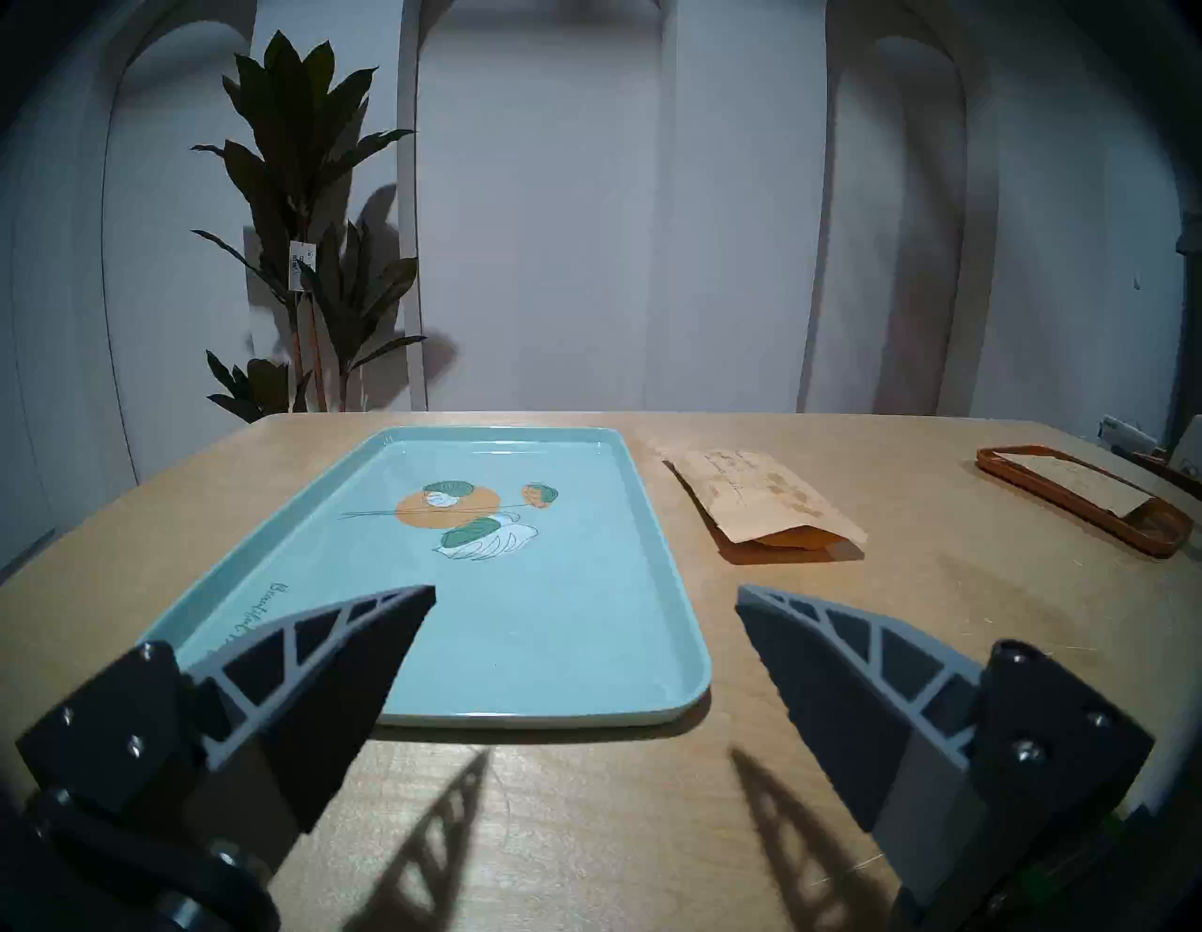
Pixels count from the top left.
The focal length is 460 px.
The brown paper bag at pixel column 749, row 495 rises 2.6 cm from the tabletop.
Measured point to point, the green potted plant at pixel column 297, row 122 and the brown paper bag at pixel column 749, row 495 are 129.3 cm apart.
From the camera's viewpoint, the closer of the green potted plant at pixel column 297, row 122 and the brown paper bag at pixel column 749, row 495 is the brown paper bag.
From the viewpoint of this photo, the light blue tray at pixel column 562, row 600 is 22.2 cm away.
